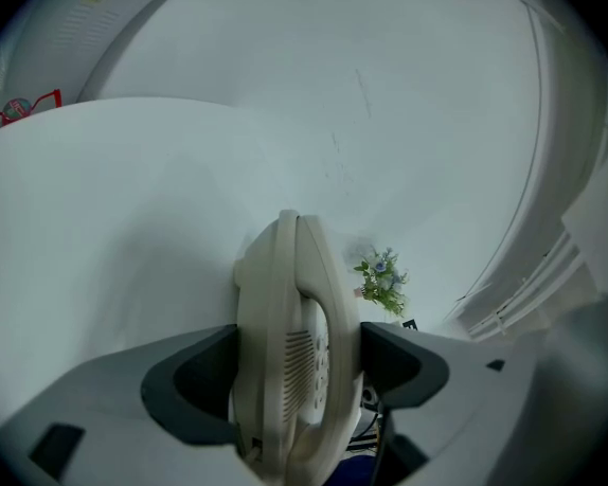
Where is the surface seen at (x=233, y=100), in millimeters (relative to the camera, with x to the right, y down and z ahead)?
(-165, -342, 286)

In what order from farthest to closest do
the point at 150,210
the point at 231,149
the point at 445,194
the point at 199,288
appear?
the point at 445,194 → the point at 231,149 → the point at 199,288 → the point at 150,210

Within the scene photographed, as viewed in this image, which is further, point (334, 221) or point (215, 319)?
point (334, 221)

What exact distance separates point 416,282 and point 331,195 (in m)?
0.90

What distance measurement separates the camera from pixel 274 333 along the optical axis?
7.3 cm

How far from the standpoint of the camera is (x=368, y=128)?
1.179ft

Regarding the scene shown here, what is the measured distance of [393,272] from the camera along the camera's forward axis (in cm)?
57.0

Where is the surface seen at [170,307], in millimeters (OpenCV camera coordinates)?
(-78, 38, 73)

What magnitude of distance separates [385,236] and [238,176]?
597 mm

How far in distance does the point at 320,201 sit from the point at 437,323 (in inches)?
121.44

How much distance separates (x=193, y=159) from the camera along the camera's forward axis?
0.13m

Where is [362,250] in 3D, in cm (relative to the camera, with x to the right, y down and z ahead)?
(25.1, 3.2, 66.2)

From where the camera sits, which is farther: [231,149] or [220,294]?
[231,149]

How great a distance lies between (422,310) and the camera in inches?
54.35

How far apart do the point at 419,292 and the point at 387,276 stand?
2.646ft

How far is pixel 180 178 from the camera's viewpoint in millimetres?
111

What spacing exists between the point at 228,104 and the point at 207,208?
351 mm

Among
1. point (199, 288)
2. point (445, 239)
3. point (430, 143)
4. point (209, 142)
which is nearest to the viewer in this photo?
point (199, 288)

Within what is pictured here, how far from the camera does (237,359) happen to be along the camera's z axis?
2.94 inches

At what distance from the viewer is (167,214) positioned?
0.09 meters

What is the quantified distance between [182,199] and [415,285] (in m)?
1.26

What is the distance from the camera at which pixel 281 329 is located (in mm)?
74

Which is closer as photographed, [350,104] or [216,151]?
[216,151]
